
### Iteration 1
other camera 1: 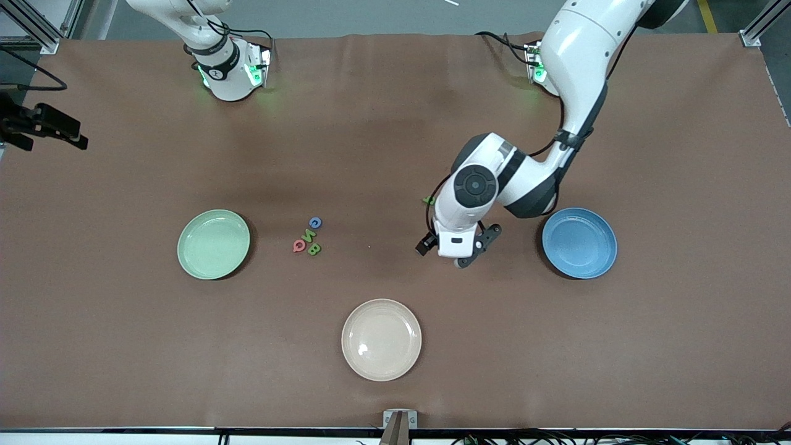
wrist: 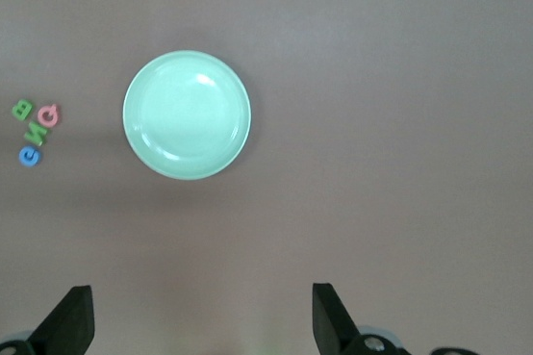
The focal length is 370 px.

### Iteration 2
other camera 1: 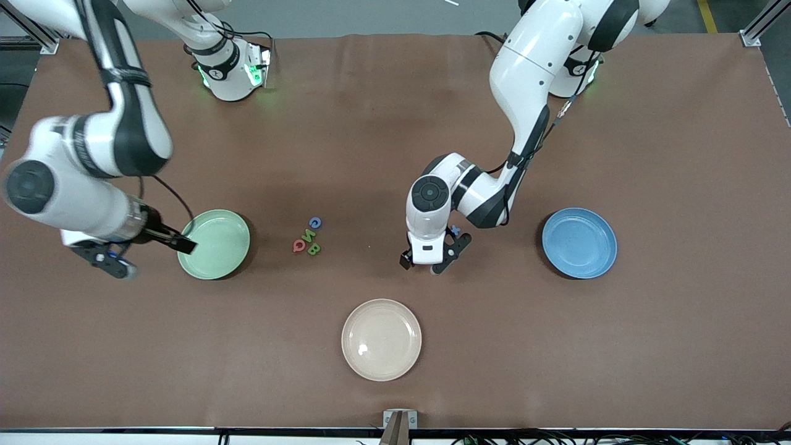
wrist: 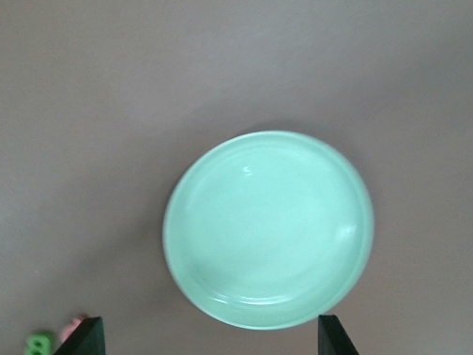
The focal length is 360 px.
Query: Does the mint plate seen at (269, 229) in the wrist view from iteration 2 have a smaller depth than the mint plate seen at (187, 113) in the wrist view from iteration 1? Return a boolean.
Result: True
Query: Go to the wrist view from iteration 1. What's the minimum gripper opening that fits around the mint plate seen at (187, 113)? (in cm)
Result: 19.8
